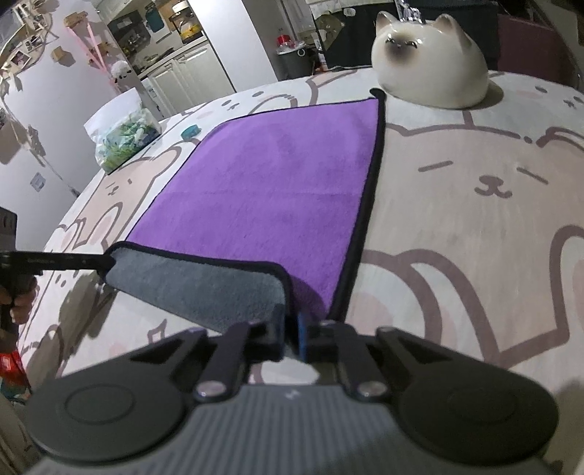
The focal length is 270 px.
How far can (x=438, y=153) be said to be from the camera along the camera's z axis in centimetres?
22.4

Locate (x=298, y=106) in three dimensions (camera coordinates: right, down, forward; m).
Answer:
(0.009, -0.220, 0.378)

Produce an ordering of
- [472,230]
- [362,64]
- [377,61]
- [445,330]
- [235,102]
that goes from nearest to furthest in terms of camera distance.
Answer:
[445,330] < [472,230] < [377,61] < [235,102] < [362,64]

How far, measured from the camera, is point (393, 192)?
0.214 m

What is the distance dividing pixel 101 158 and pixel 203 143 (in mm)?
358

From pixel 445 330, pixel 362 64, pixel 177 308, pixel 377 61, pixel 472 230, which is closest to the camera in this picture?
pixel 445 330

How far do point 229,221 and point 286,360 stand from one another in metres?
0.147

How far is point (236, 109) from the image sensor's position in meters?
0.465

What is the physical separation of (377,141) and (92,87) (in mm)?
1193

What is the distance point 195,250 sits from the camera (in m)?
0.249

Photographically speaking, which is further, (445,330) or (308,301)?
(308,301)

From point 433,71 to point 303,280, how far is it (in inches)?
10.96

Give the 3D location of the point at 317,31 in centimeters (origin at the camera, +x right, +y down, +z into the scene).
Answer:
(18.2, -158.6, 150.2)

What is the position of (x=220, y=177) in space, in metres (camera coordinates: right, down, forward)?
(-0.087, -0.086, 0.312)

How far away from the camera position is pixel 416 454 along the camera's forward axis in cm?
3.4

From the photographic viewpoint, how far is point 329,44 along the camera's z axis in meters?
1.563

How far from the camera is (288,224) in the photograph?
0.747 ft

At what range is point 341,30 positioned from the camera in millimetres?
1432

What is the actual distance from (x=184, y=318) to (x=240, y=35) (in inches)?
86.67

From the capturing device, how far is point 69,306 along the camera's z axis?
291 mm

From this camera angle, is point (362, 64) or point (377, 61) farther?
point (362, 64)

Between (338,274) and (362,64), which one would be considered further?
(362,64)

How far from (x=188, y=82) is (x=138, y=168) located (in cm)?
226.1
